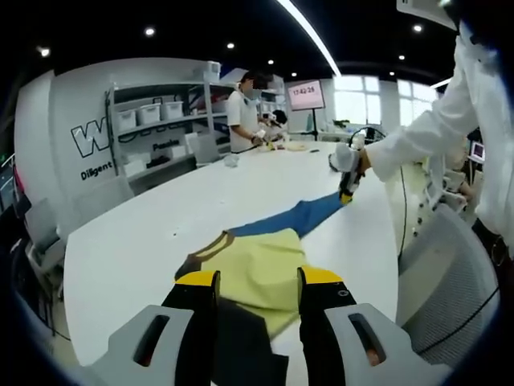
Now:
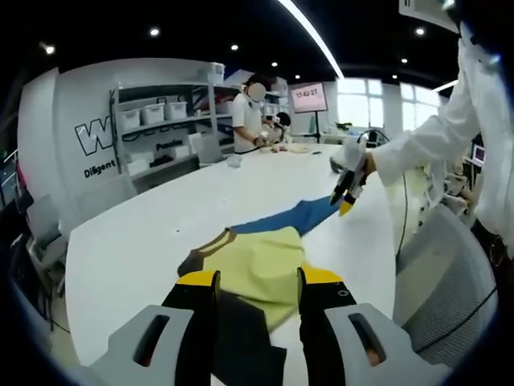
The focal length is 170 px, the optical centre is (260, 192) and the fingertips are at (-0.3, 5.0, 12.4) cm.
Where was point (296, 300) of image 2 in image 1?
[296, 302]
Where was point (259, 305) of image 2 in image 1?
[259, 312]
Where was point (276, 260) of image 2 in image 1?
[276, 265]
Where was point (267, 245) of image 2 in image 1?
[265, 249]
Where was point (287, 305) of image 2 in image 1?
[287, 312]
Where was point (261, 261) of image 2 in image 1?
[260, 266]
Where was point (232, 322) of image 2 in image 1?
[232, 330]
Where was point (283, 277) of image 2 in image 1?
[283, 283]
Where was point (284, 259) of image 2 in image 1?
[284, 263]
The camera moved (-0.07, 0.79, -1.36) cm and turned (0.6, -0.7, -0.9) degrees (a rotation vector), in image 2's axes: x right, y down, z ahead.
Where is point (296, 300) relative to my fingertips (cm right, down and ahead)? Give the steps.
Same point in image 1: (296, 302)
Lens distortion: too large to triangulate
Depth ~ 22.9 cm
Right of the camera ~ 5.8 cm
Down from the camera ~ 17.2 cm
From the fingertips = (right, down, depth) - fingertips = (5.8, 17.2, 22.9) - (-0.3, 5.0, 12.4) = (6.1, 12.2, 10.5) cm
If I closed now, would that point be between the fingertips? no
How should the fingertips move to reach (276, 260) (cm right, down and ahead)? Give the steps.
Same point in image 1: (276, 265)
Lens distortion: small
Corrected for the turn = (276, 265) rotated by (-0.6, 0.7, 0.9) degrees = (277, 267)
Shift in y = 267 - 260 = 7 px, too small to triangulate
Depth ~ 30.1 cm
Right of the camera ~ 3.0 cm
Down from the camera ~ 12.8 cm
From the fingertips = (right, down, depth) - fingertips = (3.0, 12.8, 30.1) - (-0.3, 5.0, 12.4) = (3.3, 7.8, 17.7) cm
If I closed now, would that point be between the fingertips? no
